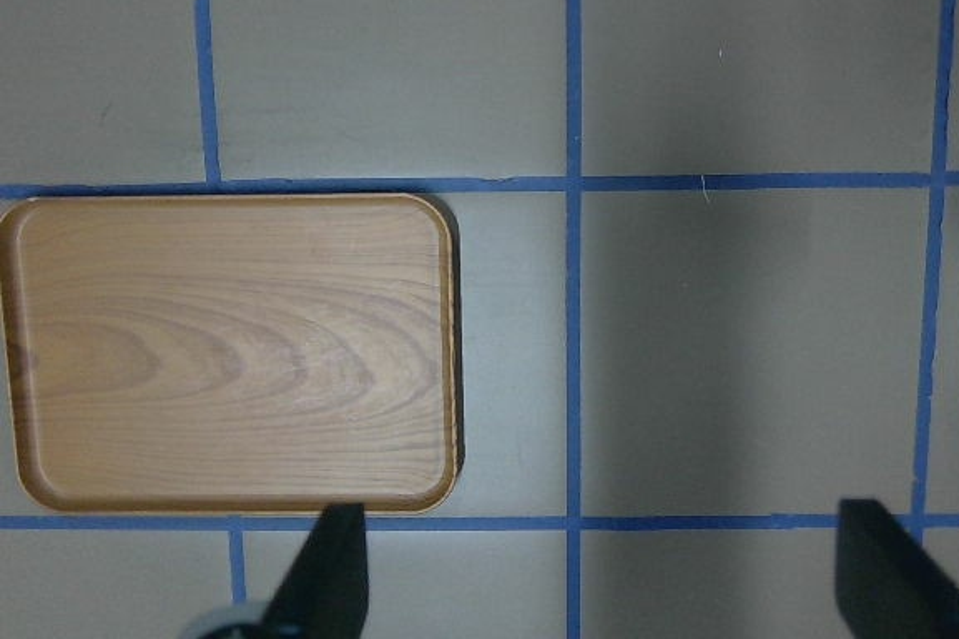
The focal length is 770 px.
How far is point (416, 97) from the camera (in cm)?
51.3
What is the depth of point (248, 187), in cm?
52.1
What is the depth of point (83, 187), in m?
0.523
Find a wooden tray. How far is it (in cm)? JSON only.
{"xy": [220, 351], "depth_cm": 53.4}
